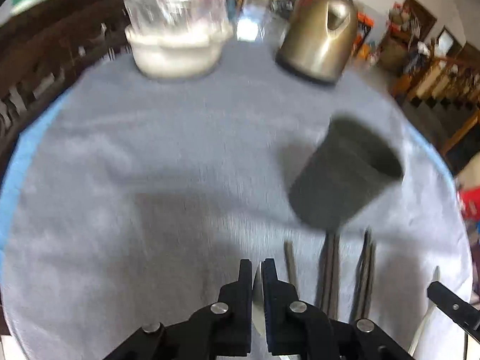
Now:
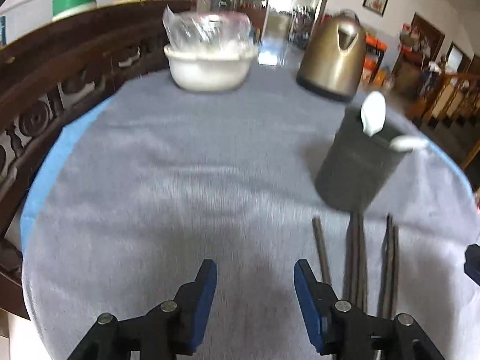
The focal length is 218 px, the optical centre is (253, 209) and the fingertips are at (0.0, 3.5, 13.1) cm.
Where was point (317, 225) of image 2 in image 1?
[289, 250]
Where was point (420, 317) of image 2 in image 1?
[392, 332]
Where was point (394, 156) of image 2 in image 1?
[379, 184]
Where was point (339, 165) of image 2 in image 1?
[319, 183]
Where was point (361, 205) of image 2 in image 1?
[338, 226]
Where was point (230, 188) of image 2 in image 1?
[195, 207]
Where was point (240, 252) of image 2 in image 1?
[207, 286]
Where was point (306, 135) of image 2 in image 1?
[283, 130]
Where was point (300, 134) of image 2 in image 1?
[276, 129]
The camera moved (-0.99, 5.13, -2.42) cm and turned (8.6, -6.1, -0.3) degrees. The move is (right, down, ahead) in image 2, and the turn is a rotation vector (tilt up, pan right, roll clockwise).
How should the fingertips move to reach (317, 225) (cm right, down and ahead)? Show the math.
Match in image 1: (289, 250)
Lens distortion: small
Without the rotation = (289, 250) rotated by (-8.6, 6.1, 0.3) degrees = (315, 287)
Disparity in y = 287 - 225 = 62 px
Pixels from centre = 287 - 209 = 78 px
Depth = (focal length * move down - pixels from centre * move ahead) / disparity = (218 * 5.13 - 78 * (-2.42)) / 62 = (1118.34 - (-188.76)) / 62 = 1307.1 / 62 = 21.1 cm
Right of the camera ~ 6.5 cm
Down from the camera ~ 1.6 cm
From the fingertips = (right, down, depth) - fingertips = (6.5, 1.6, 21.1) - (0.0, 3.5, 13.1) = (6.5, -1.9, 8.0) cm
Would the fingertips close on that exact spot? no
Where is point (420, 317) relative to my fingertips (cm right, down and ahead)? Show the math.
Match in image 1: (392, 332)
Lens distortion: too large to triangulate
Depth ~ 16.9 cm
Right of the camera ~ 18.9 cm
Down from the camera ~ 12.2 cm
From the fingertips = (right, down, depth) - fingertips = (18.9, 12.2, 16.9) - (0.0, 3.5, 13.1) = (18.9, 8.7, 3.8) cm
Would the fingertips close on that exact spot? no
